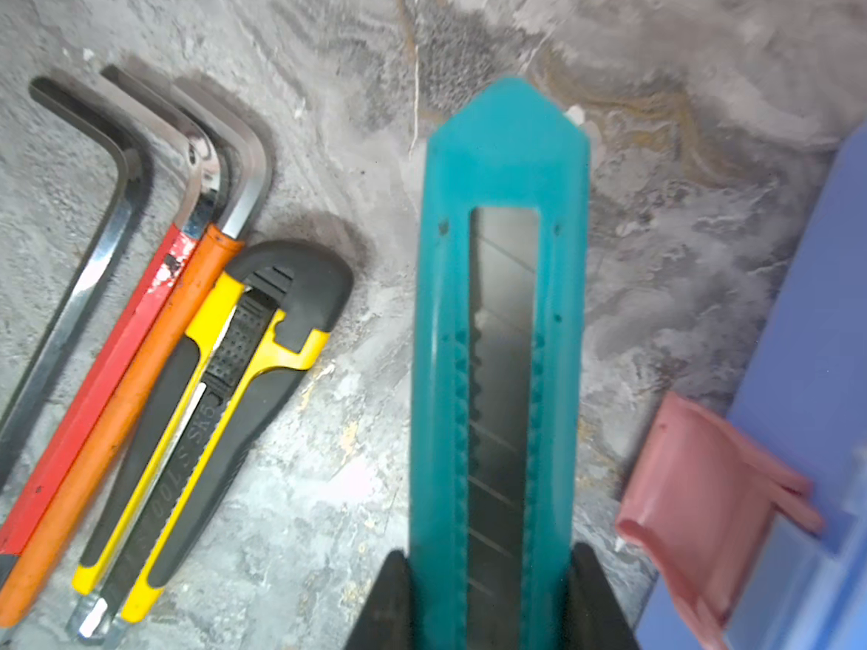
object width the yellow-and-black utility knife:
0.03 metres
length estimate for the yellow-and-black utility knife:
0.16 metres
